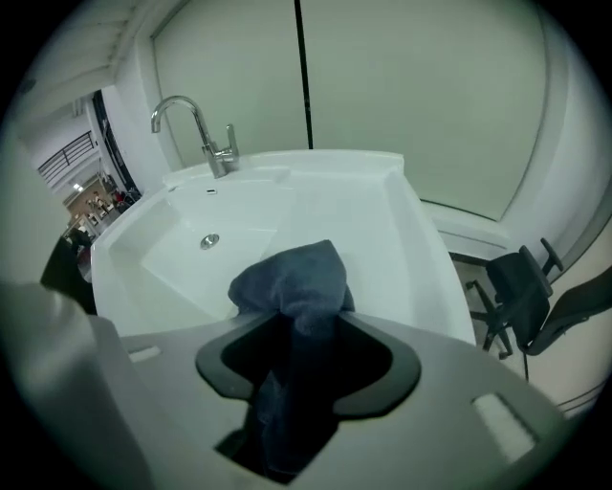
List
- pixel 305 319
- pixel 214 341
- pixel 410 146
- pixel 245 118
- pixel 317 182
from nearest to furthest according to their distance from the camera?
pixel 214 341 < pixel 305 319 < pixel 317 182 < pixel 410 146 < pixel 245 118

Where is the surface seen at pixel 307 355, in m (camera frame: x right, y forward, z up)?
(-0.001, 0.091, -0.086)

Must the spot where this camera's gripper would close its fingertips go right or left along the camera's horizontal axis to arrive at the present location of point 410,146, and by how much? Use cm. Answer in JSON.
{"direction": "right", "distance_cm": 62.7}

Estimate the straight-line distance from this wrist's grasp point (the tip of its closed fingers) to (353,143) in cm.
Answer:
100.8

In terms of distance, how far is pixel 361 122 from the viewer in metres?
0.683

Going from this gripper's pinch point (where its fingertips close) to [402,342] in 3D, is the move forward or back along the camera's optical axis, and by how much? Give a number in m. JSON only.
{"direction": "back", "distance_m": 0.052}

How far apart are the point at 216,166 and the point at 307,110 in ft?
2.508

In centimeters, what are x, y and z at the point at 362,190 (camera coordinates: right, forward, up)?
(10.9, 27.3, 10.2)

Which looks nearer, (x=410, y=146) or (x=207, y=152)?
(x=207, y=152)

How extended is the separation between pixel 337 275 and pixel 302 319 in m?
0.042

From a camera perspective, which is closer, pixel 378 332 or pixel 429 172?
pixel 378 332

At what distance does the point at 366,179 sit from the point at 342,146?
719mm

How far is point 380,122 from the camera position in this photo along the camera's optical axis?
2.122 feet

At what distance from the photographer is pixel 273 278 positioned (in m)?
0.110

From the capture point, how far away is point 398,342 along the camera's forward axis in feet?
0.181

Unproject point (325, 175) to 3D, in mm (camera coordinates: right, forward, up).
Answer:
(39, 324, 157)

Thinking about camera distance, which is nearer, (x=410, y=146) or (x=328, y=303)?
(x=328, y=303)

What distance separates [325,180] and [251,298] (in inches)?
11.24

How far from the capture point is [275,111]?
773 mm

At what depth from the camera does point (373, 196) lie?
0.846ft

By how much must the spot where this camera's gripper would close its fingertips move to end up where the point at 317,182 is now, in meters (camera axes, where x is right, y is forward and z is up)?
(0.027, 0.200, 0.185)

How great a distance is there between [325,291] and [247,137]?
1322 millimetres

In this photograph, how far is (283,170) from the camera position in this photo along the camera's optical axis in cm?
34.4

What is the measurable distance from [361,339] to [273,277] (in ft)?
0.251

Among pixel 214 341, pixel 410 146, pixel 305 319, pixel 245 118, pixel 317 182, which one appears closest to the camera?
pixel 214 341

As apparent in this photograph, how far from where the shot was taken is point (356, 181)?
0.982ft

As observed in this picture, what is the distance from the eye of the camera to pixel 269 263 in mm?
116
